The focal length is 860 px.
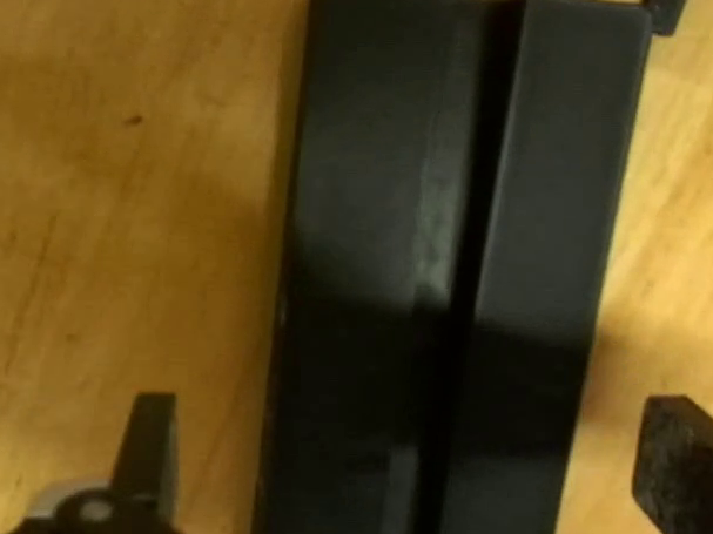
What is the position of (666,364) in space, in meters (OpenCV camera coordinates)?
(0.068, 0.022, 0.202)

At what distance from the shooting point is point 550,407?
0.183m

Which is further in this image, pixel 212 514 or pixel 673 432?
pixel 212 514

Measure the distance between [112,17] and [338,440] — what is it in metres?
0.095

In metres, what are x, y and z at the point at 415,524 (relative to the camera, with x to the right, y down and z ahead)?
(0.012, 0.056, 0.187)

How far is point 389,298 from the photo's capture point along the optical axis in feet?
0.563

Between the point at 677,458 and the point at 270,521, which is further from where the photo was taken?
the point at 270,521

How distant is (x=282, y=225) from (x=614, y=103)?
69mm

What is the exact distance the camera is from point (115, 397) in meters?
0.178

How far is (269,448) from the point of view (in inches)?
6.83

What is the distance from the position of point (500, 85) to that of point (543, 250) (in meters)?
0.033

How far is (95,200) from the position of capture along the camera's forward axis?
17.0 cm

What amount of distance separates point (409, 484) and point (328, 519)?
0.064 feet

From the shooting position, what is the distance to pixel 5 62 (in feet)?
0.532

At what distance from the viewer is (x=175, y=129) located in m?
0.171

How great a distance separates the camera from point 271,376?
177 mm
